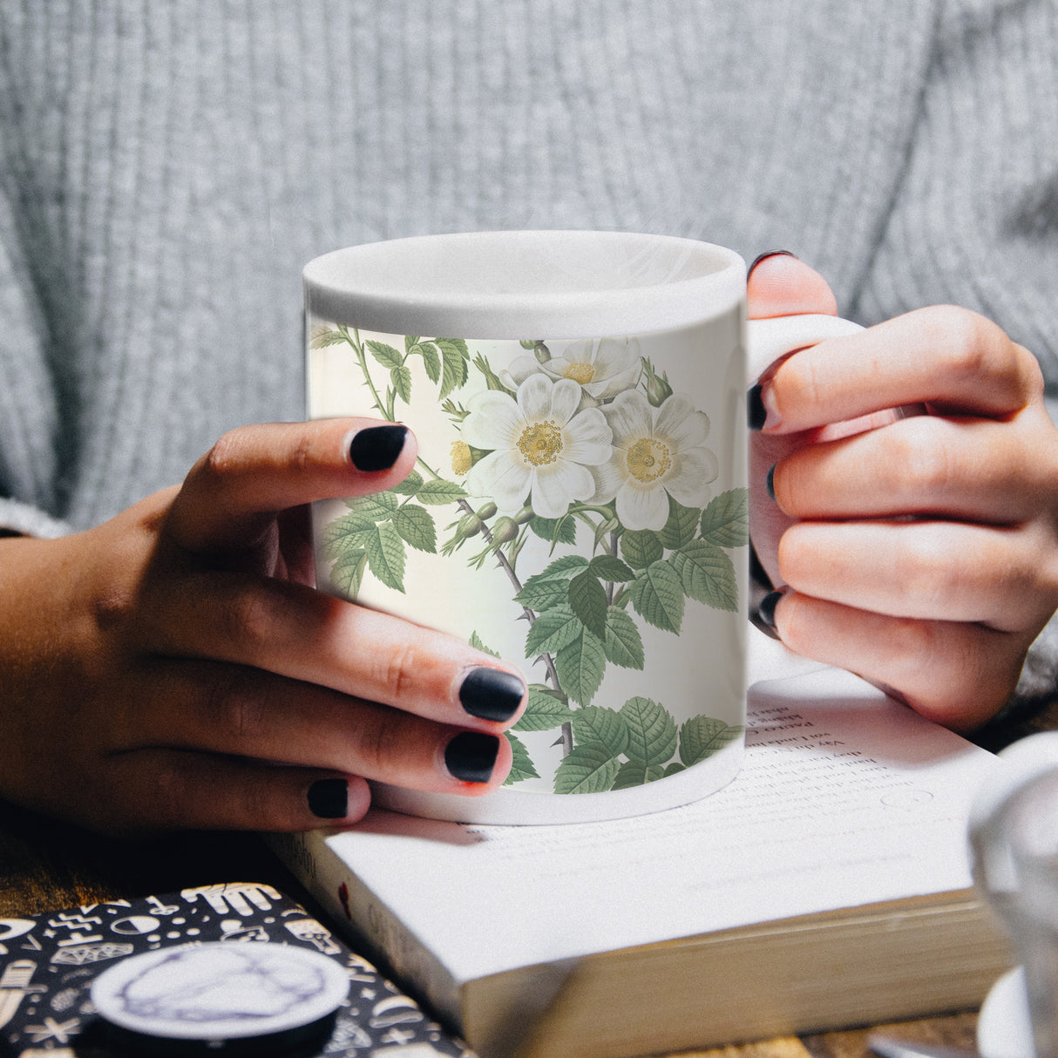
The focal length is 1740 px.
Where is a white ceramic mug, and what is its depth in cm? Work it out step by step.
Location: (558, 493)
Opposite edges: (485, 235), (647, 810)
Size in the image = sqrt((647 - 485)**2 + (810 - 235)**2) = 597 px
True size ~ 10.8 cm
Depth = focal length * true size / size in the image = 1740 * 10.8 / 597 = 31.5 cm
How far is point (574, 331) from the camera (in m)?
0.301
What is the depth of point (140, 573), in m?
0.360
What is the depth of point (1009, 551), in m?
0.373
